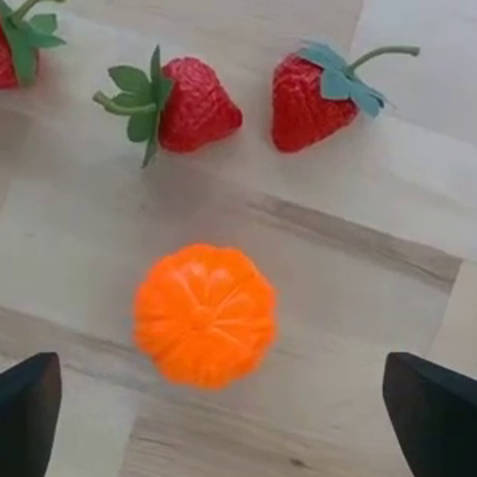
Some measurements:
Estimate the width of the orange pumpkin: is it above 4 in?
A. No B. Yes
A.
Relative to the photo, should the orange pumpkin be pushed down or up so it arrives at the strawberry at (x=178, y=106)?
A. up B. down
A.
